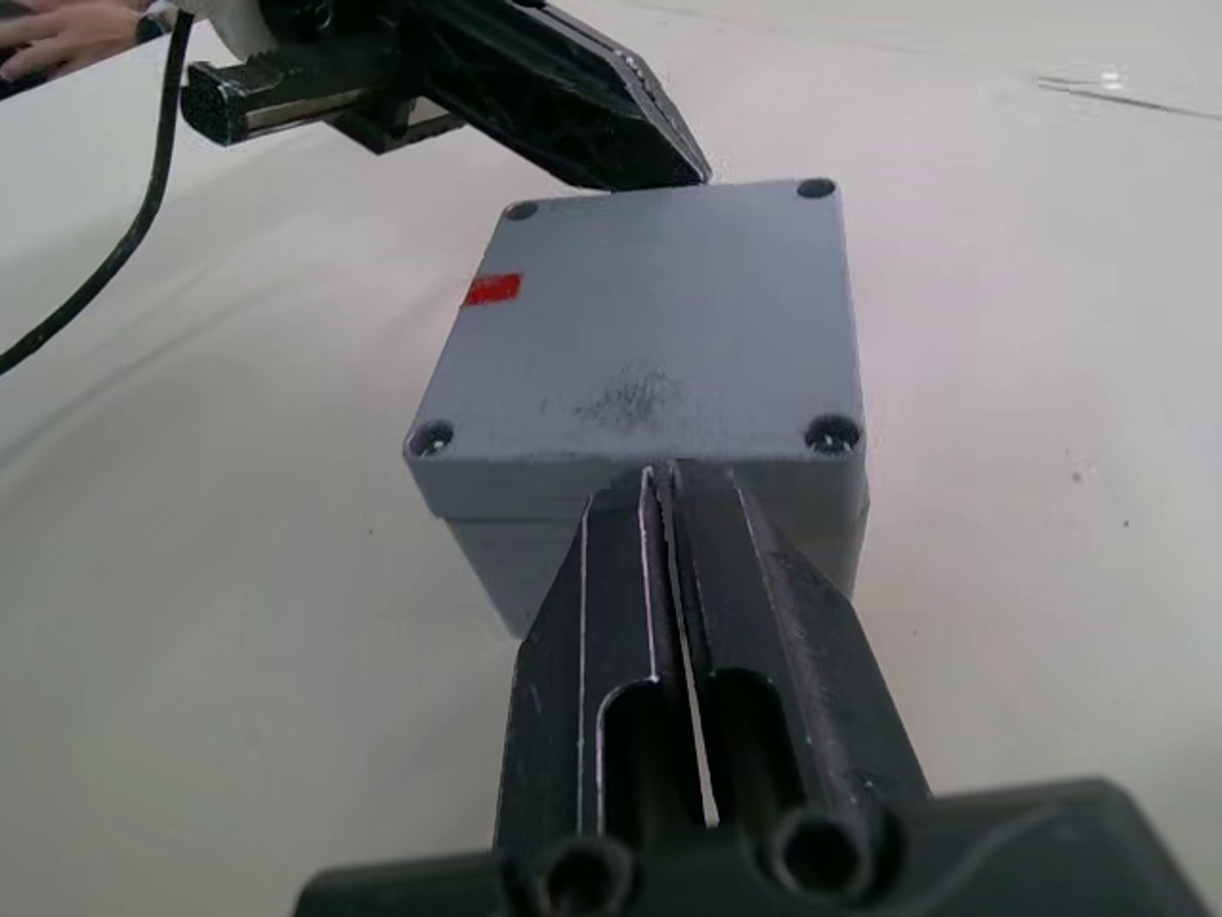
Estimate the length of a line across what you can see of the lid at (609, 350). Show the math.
True size ≈ 6.4 cm
Endpoints: (443, 352), (853, 349)
Apparent size = √((853 − 443)² + (352 − 349)²) = 410 px
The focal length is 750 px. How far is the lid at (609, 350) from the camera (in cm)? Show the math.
Distance from the camera = focal length × true size ÷ apparent size = 750 × 6.4 ÷ 410 = 11.7 cm
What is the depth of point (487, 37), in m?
0.139
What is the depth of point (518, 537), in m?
0.114
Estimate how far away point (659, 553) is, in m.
0.081
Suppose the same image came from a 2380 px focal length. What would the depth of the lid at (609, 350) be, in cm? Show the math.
Distance from the camera = focal length × true size ÷ apparent size = 2380 × 6.4 ÷ 410 = 37.2 cm
